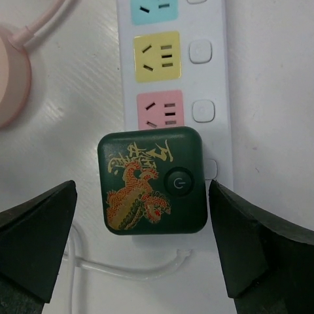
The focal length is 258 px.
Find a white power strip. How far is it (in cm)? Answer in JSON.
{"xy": [217, 79], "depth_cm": 18.0}
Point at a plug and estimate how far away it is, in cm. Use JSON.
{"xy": [152, 180], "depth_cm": 13.3}
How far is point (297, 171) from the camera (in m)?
0.20
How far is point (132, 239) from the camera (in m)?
0.23
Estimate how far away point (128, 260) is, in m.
0.23
